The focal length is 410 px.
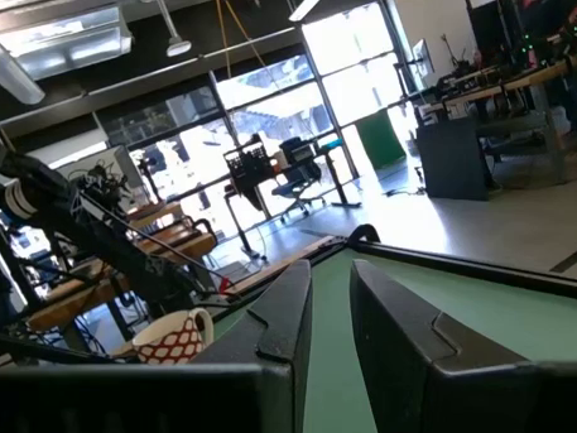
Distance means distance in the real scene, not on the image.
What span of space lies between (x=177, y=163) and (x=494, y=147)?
9.000 ft

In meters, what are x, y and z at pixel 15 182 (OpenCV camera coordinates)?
(-0.362, -0.045, 0.550)

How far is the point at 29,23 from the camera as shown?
2850 mm

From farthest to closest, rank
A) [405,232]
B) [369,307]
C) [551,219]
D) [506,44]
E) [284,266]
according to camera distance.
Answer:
[506,44], [405,232], [551,219], [284,266], [369,307]

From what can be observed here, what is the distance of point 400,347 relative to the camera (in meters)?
0.07

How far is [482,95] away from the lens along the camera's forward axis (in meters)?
2.66

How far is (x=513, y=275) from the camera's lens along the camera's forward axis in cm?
51.2

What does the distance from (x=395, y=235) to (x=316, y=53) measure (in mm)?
2115

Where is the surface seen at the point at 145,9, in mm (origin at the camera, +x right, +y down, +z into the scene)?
(-1251, -1823, 3596)

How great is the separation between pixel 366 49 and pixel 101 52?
2.46 m

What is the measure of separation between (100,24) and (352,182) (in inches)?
98.74

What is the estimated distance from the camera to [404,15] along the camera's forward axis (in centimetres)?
361.7

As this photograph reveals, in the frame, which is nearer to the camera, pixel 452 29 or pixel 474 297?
pixel 474 297

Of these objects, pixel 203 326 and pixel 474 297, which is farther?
pixel 203 326

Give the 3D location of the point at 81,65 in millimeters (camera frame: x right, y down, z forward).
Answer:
(-1829, -1342, 3638)

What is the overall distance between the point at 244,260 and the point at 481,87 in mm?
2210

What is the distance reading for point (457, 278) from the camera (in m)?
0.58

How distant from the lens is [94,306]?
1603 millimetres

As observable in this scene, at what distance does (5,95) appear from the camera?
353.4 cm

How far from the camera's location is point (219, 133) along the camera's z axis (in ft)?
13.04

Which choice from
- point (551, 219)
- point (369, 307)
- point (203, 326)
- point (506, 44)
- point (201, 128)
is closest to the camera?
point (369, 307)

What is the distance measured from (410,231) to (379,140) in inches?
41.16

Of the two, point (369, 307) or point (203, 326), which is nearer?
point (369, 307)
